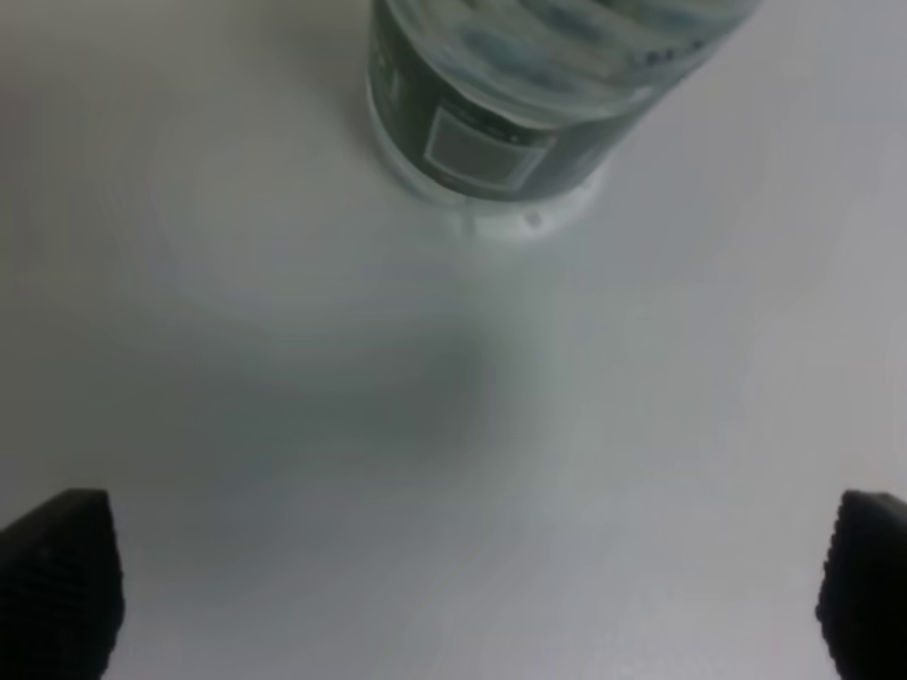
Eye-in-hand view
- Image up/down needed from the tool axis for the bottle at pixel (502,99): up
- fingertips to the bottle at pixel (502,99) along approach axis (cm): 3.7
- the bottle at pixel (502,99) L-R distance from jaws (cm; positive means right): 0.6
